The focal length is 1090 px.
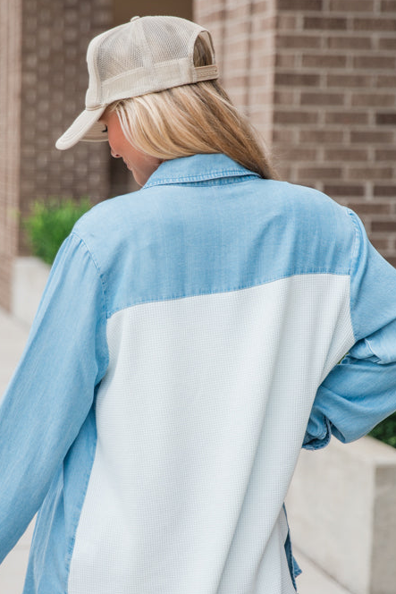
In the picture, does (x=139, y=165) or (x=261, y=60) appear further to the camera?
(x=261, y=60)

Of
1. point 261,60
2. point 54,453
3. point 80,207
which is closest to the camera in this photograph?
point 54,453

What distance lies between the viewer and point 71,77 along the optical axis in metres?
10.5

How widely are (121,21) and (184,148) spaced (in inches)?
750

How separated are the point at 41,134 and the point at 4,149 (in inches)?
25.4

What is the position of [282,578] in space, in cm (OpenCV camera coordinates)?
(15, 51, 196)

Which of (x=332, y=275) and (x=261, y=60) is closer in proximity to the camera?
(x=332, y=275)

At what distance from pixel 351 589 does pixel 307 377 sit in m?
2.39

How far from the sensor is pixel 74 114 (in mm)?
10487

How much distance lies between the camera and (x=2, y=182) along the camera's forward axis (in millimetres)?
11150

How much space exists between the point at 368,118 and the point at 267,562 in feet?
13.1

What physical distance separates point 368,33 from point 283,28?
479mm

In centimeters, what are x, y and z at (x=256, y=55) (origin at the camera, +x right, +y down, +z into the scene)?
(29, -121, 555)

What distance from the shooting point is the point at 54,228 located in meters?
9.57

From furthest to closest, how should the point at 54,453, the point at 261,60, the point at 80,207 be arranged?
the point at 80,207 → the point at 261,60 → the point at 54,453

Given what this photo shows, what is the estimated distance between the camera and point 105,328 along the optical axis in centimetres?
177

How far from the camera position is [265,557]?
75.9 inches

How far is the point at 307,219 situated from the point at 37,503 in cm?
67

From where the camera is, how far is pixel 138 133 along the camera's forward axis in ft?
6.09

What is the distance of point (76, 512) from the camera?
5.99 feet

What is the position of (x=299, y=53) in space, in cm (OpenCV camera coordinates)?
(49, -119, 539)

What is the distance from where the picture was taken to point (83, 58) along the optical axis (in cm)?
1046

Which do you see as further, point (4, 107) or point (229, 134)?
point (4, 107)
